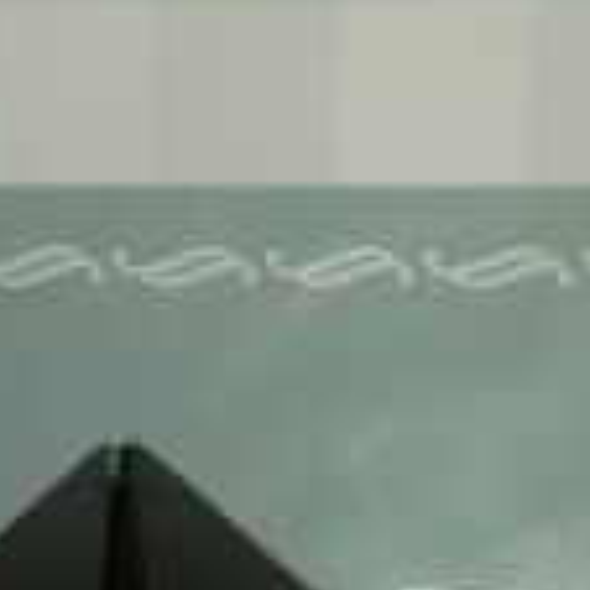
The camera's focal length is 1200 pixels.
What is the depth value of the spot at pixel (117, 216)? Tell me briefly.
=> Looks like 28.7 cm.
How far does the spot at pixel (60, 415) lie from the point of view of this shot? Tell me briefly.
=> Looks like 30.5 cm.
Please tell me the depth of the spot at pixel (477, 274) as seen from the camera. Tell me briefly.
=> The camera is 29.8 cm from the spot at pixel (477, 274).
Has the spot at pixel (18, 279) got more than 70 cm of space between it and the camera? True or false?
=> false
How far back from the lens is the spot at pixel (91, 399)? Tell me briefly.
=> It's roughly 30.4 cm from the lens.
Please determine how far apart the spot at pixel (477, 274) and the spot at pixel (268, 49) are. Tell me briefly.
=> Around 7.5 cm, point to point.
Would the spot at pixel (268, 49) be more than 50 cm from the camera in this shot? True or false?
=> false
